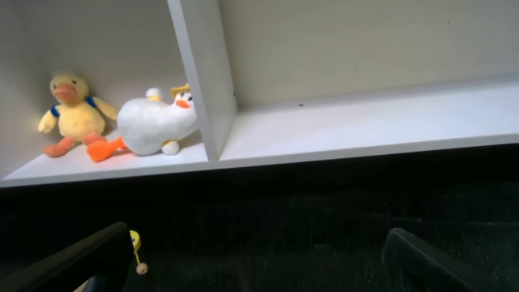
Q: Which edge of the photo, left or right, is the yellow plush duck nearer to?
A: Left
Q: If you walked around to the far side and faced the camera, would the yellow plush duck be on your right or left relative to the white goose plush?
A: Right
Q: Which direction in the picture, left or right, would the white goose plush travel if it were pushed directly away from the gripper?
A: Left
